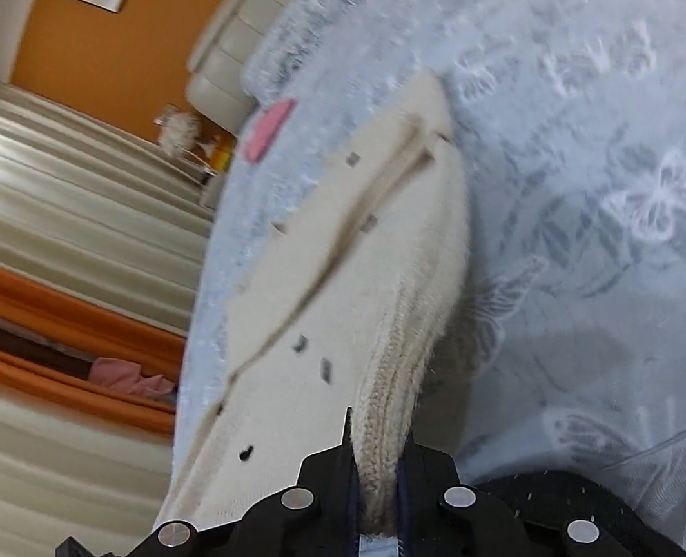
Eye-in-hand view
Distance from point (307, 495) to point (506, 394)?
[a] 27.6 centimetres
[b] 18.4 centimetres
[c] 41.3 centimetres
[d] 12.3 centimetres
b
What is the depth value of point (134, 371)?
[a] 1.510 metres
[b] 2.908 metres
a
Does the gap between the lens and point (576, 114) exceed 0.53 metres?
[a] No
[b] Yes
a
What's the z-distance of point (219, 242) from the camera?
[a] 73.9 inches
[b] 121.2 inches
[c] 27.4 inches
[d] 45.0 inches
d
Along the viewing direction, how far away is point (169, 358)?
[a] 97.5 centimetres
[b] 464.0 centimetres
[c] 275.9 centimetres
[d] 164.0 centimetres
d
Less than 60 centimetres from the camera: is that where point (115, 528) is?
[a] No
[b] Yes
a
